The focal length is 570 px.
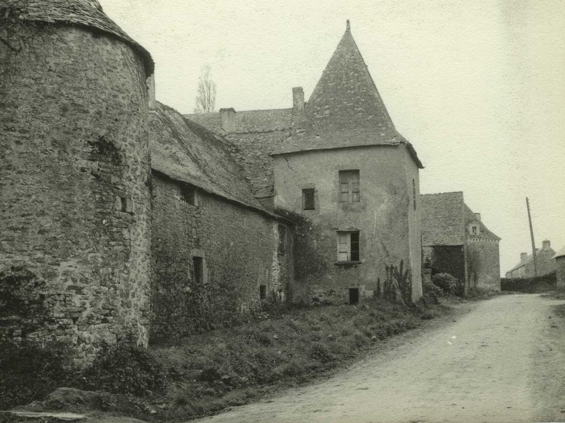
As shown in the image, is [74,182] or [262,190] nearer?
[74,182]

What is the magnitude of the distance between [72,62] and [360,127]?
1478 centimetres

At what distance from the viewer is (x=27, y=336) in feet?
29.6

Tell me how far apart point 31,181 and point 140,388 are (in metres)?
3.95

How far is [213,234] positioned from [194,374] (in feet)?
21.8

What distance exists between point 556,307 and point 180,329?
1603cm

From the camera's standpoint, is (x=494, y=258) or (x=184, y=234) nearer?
(x=184, y=234)

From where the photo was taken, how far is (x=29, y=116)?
31.5 ft

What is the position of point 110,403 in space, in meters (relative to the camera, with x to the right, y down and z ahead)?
(-2.63, 2.93, 8.63)

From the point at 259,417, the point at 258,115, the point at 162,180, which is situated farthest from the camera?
the point at 258,115

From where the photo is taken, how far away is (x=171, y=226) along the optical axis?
48.3 ft

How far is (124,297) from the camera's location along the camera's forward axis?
1016 centimetres

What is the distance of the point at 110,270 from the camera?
9977mm

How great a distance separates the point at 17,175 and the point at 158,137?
8.77 metres

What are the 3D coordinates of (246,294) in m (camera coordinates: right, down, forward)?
(-1.21, 2.78, 18.97)

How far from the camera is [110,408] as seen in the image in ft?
28.0

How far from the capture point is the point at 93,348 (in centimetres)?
948

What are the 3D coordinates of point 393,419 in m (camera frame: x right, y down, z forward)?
(1.53, 2.87, 7.83)

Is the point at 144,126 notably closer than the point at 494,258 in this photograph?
Yes

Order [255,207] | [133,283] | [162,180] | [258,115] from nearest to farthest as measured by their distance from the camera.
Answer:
[133,283]
[162,180]
[255,207]
[258,115]

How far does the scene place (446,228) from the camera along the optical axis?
40.1 m

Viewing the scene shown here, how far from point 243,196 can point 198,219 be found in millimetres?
4835

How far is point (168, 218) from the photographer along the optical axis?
14547mm
